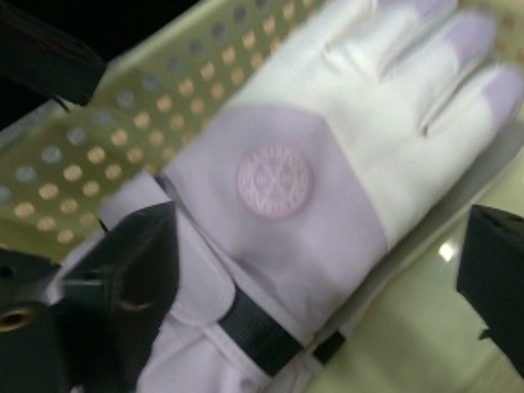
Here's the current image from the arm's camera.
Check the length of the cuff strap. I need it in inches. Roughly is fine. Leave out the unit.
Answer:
1
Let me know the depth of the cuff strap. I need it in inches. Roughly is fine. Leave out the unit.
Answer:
6
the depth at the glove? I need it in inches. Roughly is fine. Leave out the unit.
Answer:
6
